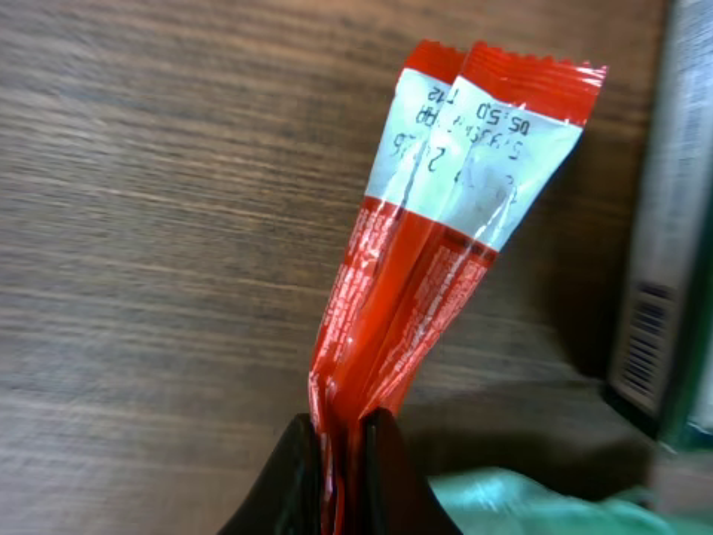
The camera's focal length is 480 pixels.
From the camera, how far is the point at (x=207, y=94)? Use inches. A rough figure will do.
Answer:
4in from the camera.
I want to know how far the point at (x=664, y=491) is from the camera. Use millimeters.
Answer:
Approximately 132mm.
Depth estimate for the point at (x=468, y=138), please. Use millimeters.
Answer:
Roughly 94mm from the viewpoint.
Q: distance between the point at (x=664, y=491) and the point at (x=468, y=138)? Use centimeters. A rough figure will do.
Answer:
~11cm
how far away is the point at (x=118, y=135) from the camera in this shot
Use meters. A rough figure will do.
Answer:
It's 0.10m away.
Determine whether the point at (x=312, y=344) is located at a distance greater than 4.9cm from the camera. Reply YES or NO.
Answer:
YES.
